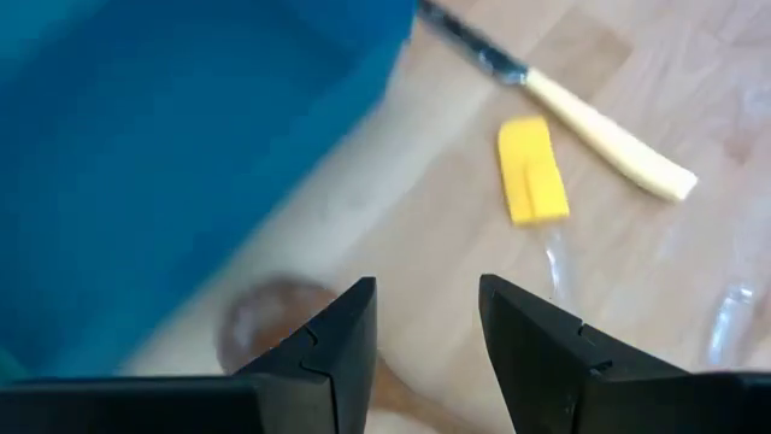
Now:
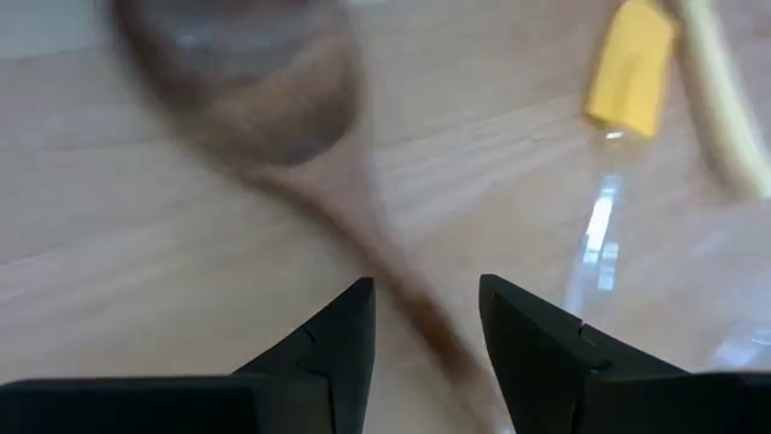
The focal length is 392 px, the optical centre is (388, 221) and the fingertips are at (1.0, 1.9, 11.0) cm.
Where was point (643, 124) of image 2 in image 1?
[557, 207]
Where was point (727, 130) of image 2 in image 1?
[628, 164]
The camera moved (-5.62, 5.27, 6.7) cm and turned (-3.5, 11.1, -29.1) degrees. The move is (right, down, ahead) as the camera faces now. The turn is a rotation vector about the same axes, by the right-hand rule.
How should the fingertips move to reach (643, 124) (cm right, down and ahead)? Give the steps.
Same point in image 1: (557, 207)
Lens distortion: small
Without the rotation = (557, 207) rotated by (3.5, -11.1, 29.1) degrees = (468, 246)
Shift in x = 468 - 643 = -175 px
Pixels from centre = 468 - 388 = 80 px
Depth = (focal length * move right - pixels from centre * move ahead) / shift = (392 * (-5.62) - 80 * 6.7) / (-175) = (-2203.04 - 536) / (-175) = -2739.04 / (-175) = 15.7 cm
Right of the camera ≈ 10.4 cm
Down from the camera ≈ -3.9 cm
From the fingertips = (right, down, depth) - fingertips = (10.4, -3.9, 15.7) - (1.0, 1.9, 11.0) = (9.4, -5.8, 4.7) cm
If I closed now, would that point be between the fingertips? no
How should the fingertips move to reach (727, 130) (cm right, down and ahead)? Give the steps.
Same point in image 1: (628, 164)
Lens distortion: small
Without the rotation = (628, 164) rotated by (3.5, -11.1, 29.1) degrees = (540, 242)
Shift in x = 540 - 727 = -187 px
Pixels from centre = 540 - 388 = 152 px
Depth = (focal length * move right - pixels from centre * move ahead) / shift = (392 * (-5.62) - 152 * 6.7) / (-187) = (-2203.04 - 1018.4) / (-187) = -3221.44 / (-187) = 17.2 cm
Right of the camera ≈ 15.1 cm
Down from the camera ≈ -4.0 cm
From the fingertips = (right, down, depth) - fingertips = (15.1, -4.0, 17.2) - (1.0, 1.9, 11.0) = (14.1, -5.9, 6.2) cm
If I closed now, would that point be between the fingertips? no
